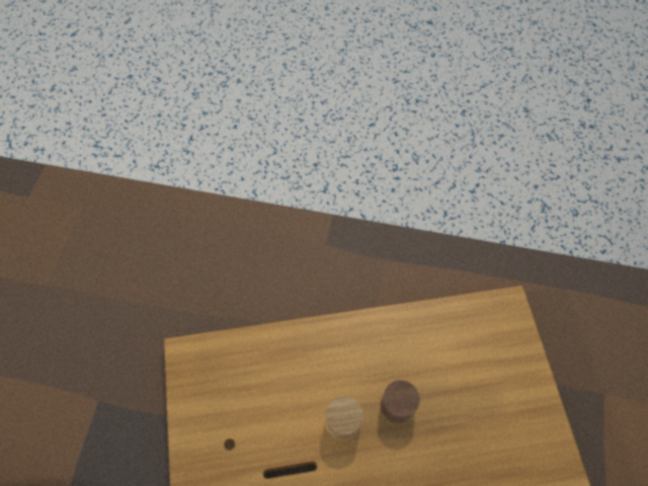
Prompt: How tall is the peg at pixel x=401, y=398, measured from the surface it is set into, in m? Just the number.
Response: 0.02

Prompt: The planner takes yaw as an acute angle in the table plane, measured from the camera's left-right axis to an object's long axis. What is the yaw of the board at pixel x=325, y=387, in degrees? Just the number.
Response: 9

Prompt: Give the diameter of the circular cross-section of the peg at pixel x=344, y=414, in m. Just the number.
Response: 0.02

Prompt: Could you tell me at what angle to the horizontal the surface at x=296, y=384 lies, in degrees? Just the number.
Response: 0

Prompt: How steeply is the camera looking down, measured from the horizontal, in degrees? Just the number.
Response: 63

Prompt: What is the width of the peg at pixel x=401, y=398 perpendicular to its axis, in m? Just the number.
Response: 0.02

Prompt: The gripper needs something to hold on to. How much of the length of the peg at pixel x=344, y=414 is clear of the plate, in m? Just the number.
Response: 0.02

